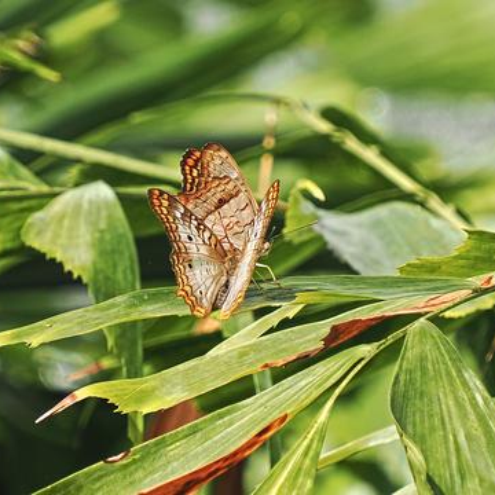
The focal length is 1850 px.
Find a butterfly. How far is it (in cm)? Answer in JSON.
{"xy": [213, 230], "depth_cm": 47.6}
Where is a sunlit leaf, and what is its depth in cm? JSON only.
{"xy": [256, 300], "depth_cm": 44.7}
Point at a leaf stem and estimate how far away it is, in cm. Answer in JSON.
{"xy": [69, 151], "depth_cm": 57.3}
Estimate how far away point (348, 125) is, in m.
0.617
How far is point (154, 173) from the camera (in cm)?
57.0
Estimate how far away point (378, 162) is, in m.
0.606
